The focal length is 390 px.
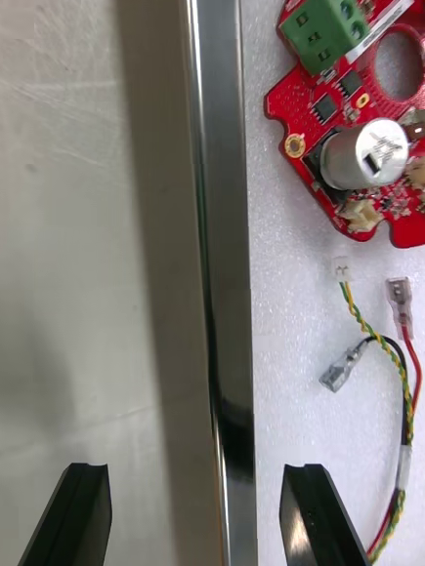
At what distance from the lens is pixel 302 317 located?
140 mm

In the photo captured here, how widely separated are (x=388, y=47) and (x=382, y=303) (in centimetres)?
9.1

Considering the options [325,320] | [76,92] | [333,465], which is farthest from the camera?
[333,465]

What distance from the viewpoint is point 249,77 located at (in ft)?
0.356

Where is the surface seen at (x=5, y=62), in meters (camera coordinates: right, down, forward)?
(-0.045, -0.048, 0.083)

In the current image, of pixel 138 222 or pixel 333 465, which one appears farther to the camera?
pixel 333 465

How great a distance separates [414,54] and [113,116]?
10.6 centimetres

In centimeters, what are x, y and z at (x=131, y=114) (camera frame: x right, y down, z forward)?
(-2.0, -4.3, 9.7)

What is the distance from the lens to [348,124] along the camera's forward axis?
0.125 m

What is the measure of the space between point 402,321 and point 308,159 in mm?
86

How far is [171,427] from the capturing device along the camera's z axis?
12.7cm

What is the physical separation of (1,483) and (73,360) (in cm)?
4.0

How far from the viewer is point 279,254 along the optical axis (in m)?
0.128

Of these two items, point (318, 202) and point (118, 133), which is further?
point (318, 202)

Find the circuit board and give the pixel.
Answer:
(361, 121)

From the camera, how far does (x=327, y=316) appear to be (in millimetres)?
146

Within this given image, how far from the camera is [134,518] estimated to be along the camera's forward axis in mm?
130

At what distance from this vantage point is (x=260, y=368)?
0.138m
